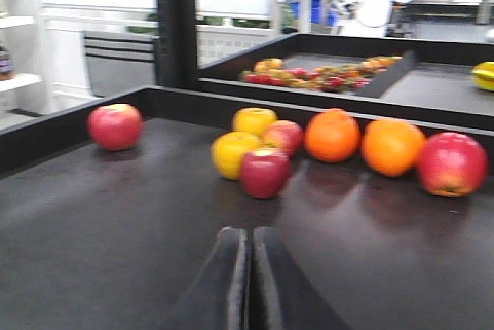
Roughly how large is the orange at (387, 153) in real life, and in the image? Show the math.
Actual size: about 9.4 cm
Endpoints: (380, 173), (401, 119)
Apparent size = sqrt((401 - 380)^2 + (173 - 119)^2) = 58 px
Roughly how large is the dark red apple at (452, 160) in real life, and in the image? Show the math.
Actual size: about 9.6 cm
Endpoints: (452, 132), (452, 196)
Apparent size = 196 - 132 = 64 px
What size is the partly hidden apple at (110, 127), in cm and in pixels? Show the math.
Actual size: about 9.8 cm
Endpoints: (87, 127), (142, 127)
Apparent size = 142 - 87 = 55 px
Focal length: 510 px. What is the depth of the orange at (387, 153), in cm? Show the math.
Distance = focal length * actual size / apparent size = 510 * 9.4 / 58 = 82.7 cm
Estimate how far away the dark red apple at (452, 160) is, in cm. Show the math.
Distance = focal length * actual size / apparent size = 510 * 9.6 / 64 = 76.5 cm
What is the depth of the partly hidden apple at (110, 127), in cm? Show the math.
Distance = focal length * actual size / apparent size = 510 * 9.8 / 55 = 90.9 cm
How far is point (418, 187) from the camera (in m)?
0.807
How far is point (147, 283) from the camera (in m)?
0.583
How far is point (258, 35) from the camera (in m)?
1.819
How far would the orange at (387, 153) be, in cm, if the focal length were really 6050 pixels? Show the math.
Distance = focal length * actual size / apparent size = 6050 * 9.4 / 58 = 980.5 cm
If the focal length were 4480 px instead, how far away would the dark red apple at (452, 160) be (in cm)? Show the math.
Distance = focal length * actual size / apparent size = 4480 * 9.6 / 64 = 672.0 cm
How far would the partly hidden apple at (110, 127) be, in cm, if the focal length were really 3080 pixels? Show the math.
Distance = focal length * actual size / apparent size = 3080 * 9.8 / 55 = 548.8 cm
